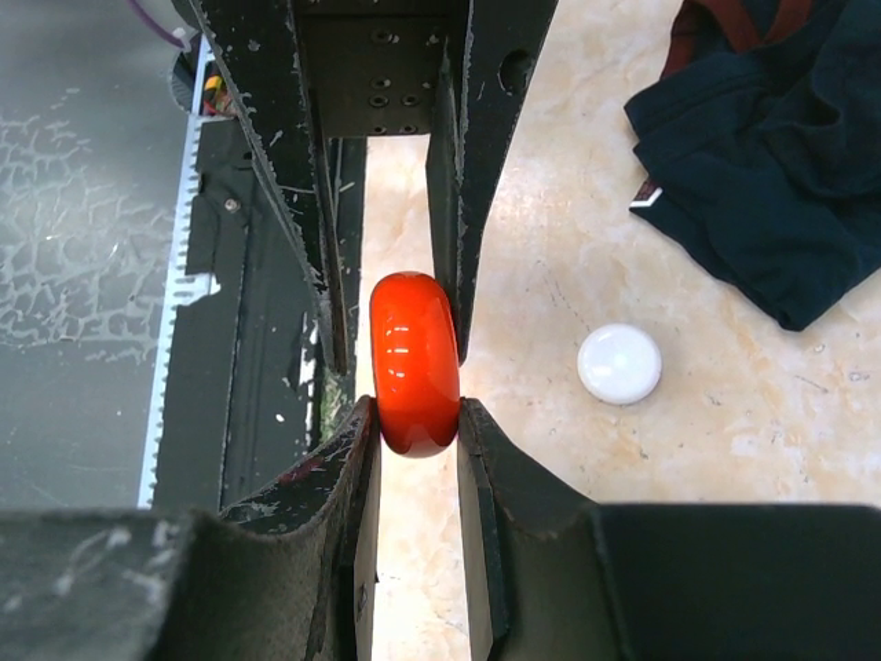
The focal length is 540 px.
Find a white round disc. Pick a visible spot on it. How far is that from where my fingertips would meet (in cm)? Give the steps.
Where the fingertips would meet: pixel (426, 408), depth ~ 14.9 cm
White round disc: pixel (620, 358), depth ~ 32.2 cm
Ahead = object depth - fingertip depth = 32.2 - 14.9 = 17.3 cm
Right of the fingertips ~ 11.1 cm
Down from the fingertips ~ -0.6 cm
Straight-line distance = sqrt(ahead**2 + right**2 + down**2) = sqrt(17.3**2 + 11.1**2 + (-0.6)**2) = 20.6 cm
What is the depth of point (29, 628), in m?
0.029
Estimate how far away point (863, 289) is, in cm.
32.1
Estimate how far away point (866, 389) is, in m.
0.310
